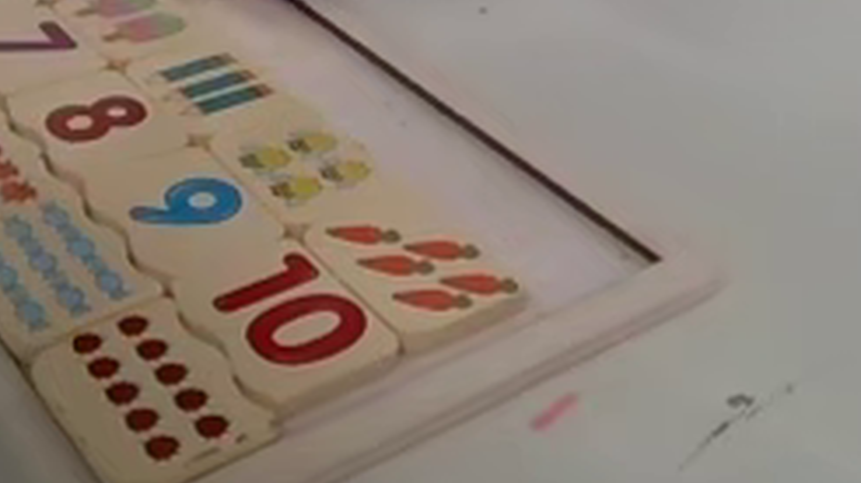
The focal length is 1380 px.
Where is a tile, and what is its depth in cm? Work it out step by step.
Position in the image: (138, 390)
Endpoints: (82, 450), (218, 351)
Size in the image = √((218 − 82)² + (450 − 351)²) = 168 px
True size ≈ 2.8 cm
Distance from the camera = focal length × true size / size in the image = 1380 × 2.8 / 168 = 23.0 cm
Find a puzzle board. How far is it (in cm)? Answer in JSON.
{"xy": [393, 250], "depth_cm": 25.4}
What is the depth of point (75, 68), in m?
0.307
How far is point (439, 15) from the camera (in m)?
0.346
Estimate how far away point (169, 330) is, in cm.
23.2
